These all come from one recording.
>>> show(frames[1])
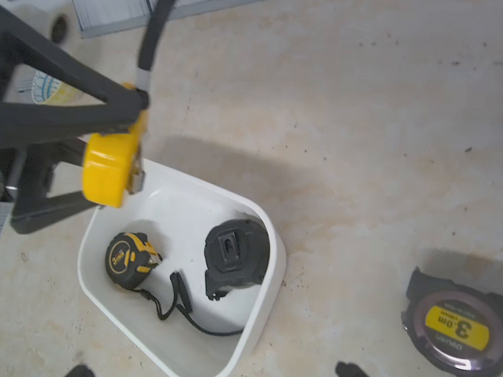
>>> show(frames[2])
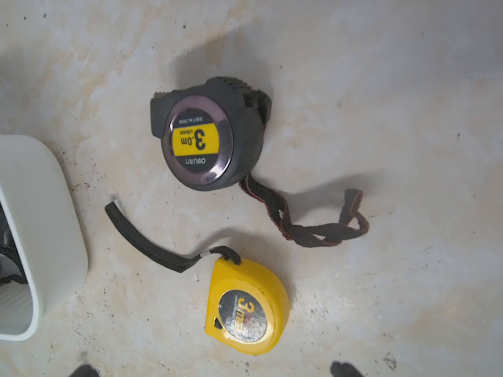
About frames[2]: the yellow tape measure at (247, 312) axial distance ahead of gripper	8.8 centimeters.
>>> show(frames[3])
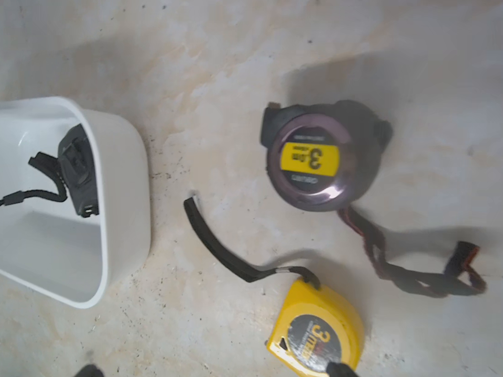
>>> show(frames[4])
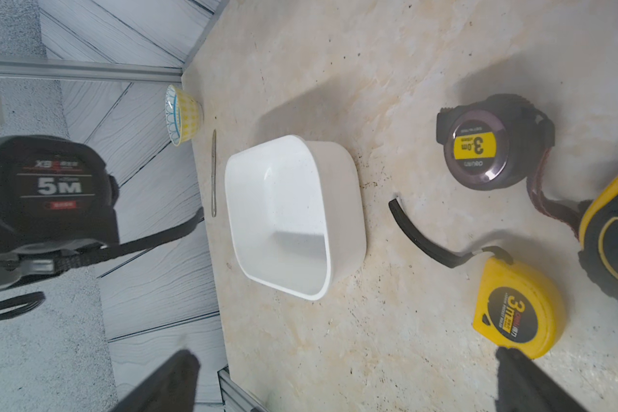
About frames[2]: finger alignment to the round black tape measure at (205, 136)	Left 0.8 centimeters / up 3.8 centimeters.
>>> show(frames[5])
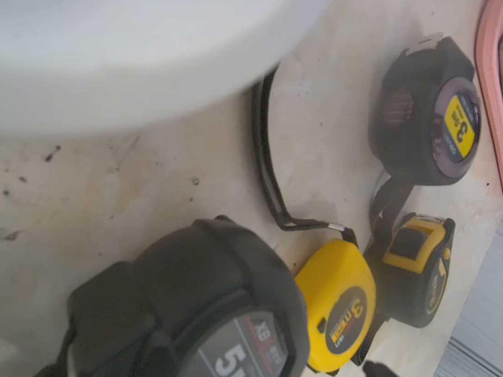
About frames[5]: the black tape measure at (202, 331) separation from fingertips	2.6 centimeters.
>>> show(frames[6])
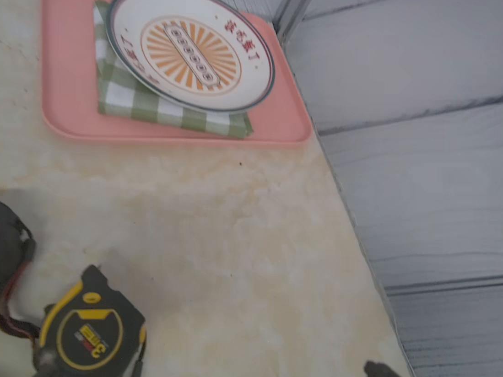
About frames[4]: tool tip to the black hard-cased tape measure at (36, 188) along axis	9.1 centimeters.
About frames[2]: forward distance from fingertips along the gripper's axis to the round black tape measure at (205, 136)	10.5 centimeters.
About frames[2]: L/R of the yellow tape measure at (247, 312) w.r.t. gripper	Right.
